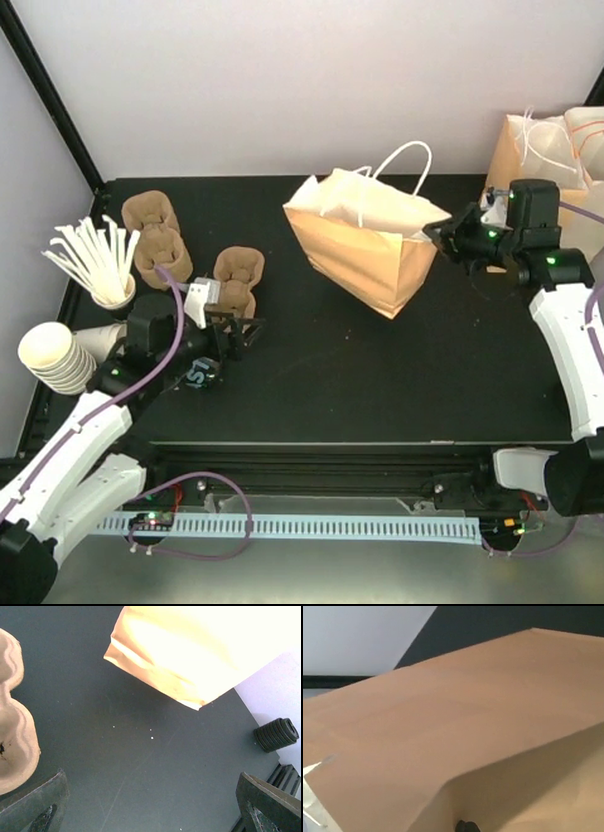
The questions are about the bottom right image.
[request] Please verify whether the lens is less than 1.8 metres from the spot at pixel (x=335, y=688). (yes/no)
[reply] Yes
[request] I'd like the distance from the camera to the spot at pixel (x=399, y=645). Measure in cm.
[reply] Around 82.5 centimetres.
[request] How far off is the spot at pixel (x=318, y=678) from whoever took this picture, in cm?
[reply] It's roughly 87.2 centimetres from the lens.
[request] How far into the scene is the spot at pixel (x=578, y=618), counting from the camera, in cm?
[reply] The camera is 39.8 centimetres from the spot at pixel (x=578, y=618).
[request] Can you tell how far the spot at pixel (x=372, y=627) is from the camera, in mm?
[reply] 733 millimetres, roughly.
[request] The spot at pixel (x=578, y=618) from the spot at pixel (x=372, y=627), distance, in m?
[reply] Roughly 0.482 metres in a straight line.
